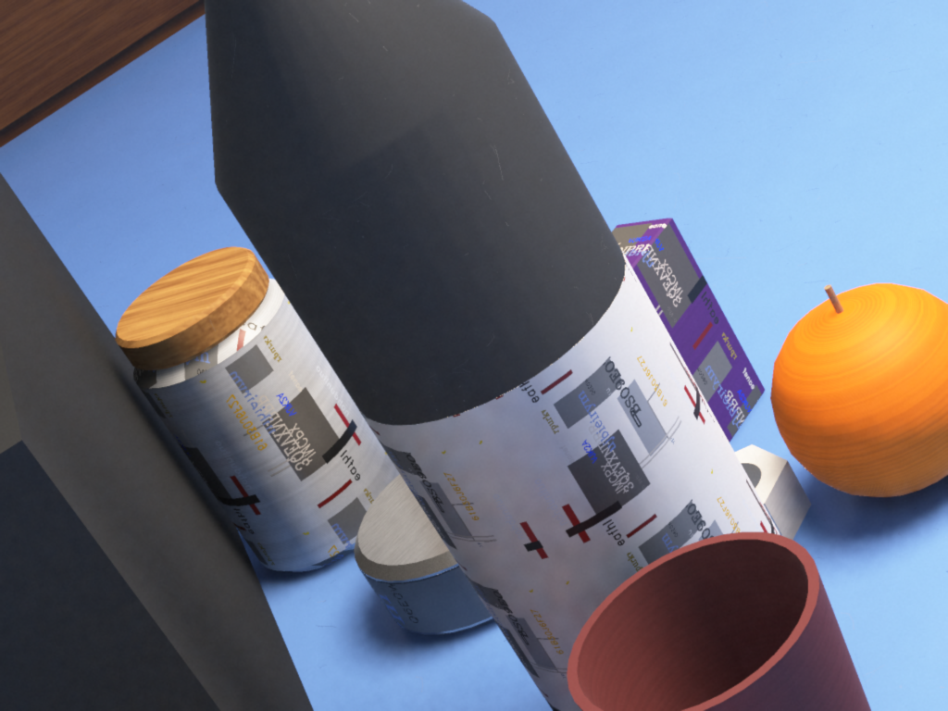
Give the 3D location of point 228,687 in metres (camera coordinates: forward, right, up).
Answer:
(0.627, -0.071, -0.096)

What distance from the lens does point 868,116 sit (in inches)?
38.74

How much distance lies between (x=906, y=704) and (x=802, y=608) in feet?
0.263

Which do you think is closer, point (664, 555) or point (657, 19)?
point (664, 555)

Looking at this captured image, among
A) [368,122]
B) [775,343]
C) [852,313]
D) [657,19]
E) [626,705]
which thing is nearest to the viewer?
[368,122]

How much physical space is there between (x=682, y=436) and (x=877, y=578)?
0.406 ft

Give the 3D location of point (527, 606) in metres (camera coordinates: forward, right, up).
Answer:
(0.625, 0.015, -0.072)

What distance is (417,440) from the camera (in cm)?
60.0

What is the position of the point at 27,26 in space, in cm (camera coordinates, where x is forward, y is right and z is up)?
(167.7, -34.4, 25.4)

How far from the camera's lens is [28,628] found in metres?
0.563

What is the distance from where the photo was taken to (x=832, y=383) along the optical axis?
699mm

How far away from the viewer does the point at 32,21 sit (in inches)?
66.04

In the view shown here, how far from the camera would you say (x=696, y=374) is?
0.802 metres

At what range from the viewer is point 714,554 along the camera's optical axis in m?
0.595

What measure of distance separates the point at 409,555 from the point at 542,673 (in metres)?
0.153

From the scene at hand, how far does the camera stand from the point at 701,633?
60.5 centimetres

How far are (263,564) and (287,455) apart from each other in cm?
6.5

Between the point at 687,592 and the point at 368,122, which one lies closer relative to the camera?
the point at 368,122

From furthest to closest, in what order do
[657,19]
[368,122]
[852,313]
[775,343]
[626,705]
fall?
[657,19]
[775,343]
[852,313]
[626,705]
[368,122]

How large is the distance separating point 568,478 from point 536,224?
72mm

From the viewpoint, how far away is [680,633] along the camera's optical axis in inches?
23.78

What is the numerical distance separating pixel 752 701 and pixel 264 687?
0.220m
